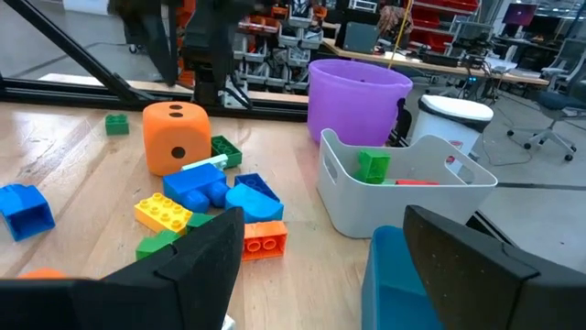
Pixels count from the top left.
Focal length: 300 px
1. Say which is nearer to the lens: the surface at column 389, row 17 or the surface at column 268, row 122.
The surface at column 268, row 122, by the look of it.
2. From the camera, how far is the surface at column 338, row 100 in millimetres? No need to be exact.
It's roughly 464 mm from the lens.
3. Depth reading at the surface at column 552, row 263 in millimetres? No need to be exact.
Around 63 mm.
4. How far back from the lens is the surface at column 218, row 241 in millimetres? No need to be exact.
Close to 79 mm.
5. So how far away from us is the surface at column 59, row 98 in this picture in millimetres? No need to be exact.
Approximately 526 mm.
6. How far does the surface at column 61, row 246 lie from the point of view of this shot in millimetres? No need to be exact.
It's roughly 279 mm from the lens.
